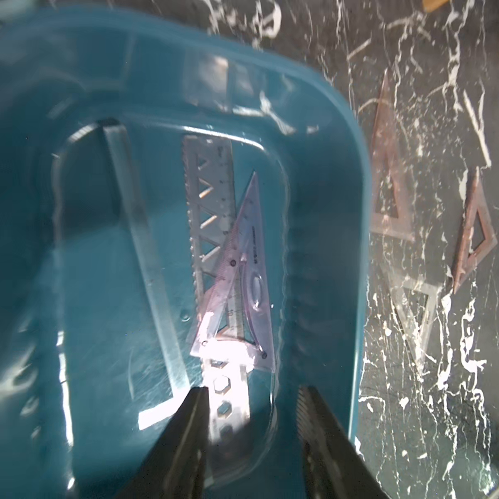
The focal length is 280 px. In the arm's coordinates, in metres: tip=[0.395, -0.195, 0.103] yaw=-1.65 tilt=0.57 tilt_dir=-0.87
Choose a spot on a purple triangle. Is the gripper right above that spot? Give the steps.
Purple triangle: pixel (253, 259)
Where the gripper would land: (196, 318)
Gap right in the image ≈ 0.038 m
Gap up in the image ≈ 0.034 m
Image right, in the arm's axes = (cos(yaw), sin(yaw)) = (cos(-1.65), sin(-1.65)) = (-0.079, -0.997)
Image up, in the arm's axes = (-sin(yaw), cos(yaw)) = (0.997, -0.079)
Move = gap right * image right + gap up * image up = 0.038 * (-0.079, -0.997) + 0.034 * (0.997, -0.079) = (0.031, -0.041) m
New position = tip + move = (0.395, -0.195) + (0.031, -0.041) = (0.426, -0.236) m
Length of the move = sqrt(0.031^2 + (-0.041)^2) = 0.051 m
Lined up (within 0.02 m)? 0.051 >= 0.02, so no
